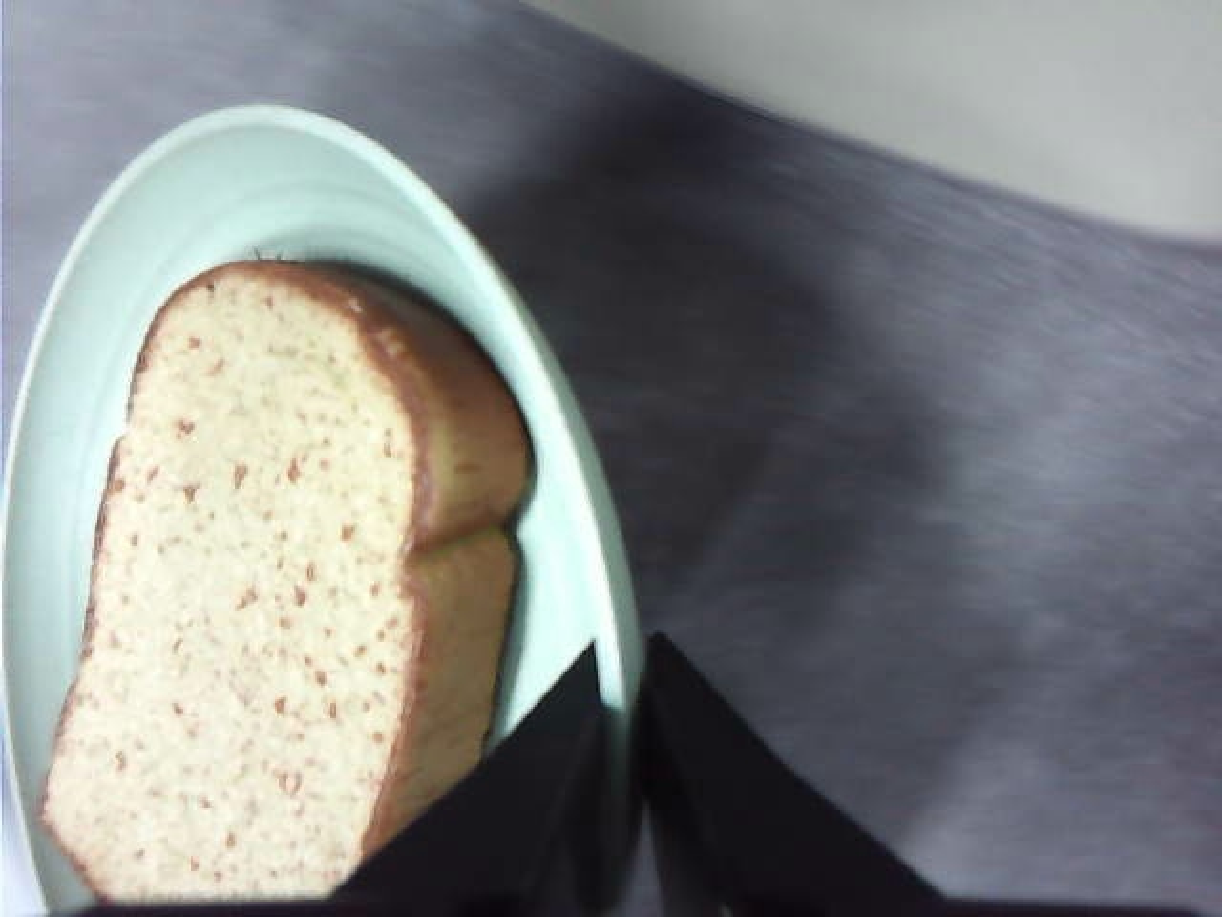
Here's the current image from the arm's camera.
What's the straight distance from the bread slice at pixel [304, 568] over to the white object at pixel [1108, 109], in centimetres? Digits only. 15.5
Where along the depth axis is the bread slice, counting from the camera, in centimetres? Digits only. 14.7
